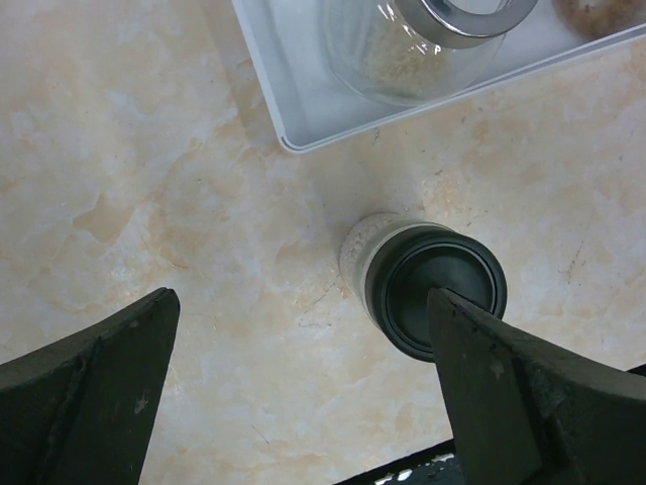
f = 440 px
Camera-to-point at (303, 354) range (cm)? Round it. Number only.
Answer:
31
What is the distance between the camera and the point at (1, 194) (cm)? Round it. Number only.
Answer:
28
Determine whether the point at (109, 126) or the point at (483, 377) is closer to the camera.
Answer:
point at (483, 377)
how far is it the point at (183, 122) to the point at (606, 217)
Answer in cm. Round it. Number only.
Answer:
31
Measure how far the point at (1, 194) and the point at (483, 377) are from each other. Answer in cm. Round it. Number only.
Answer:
31
